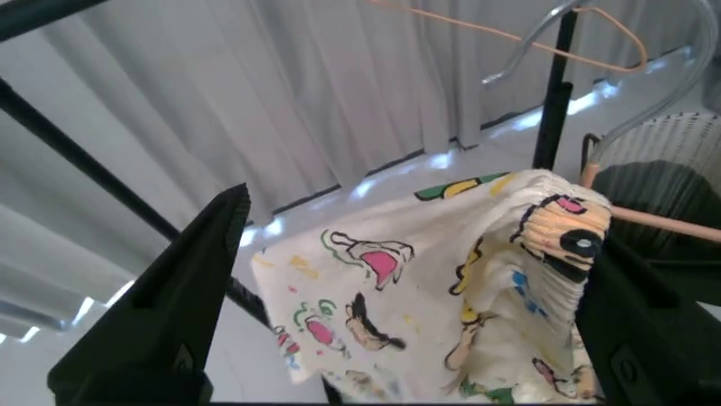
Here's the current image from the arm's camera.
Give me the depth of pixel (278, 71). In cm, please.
approx. 117.7 centimetres
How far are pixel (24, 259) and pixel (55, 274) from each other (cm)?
approx. 12.0 centimetres
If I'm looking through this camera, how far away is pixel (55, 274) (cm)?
approx. 133.5 centimetres
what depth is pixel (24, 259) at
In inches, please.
approx. 48.9 inches
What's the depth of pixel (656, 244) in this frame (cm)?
approx. 106.4 centimetres
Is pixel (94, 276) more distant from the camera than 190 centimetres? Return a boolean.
false
